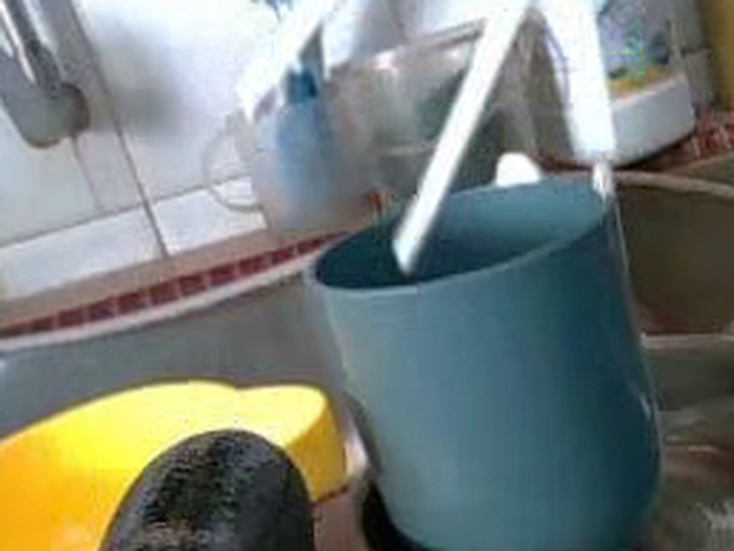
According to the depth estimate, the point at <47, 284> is 79.1 cm from the camera.
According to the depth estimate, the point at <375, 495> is 32.6 cm from the camera.
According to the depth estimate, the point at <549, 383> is 26.2 cm from the camera.
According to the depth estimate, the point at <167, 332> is 69.8 cm from the camera.
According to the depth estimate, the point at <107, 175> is 76.9 cm from the camera.
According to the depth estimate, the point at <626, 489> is 28.2 cm from the camera.
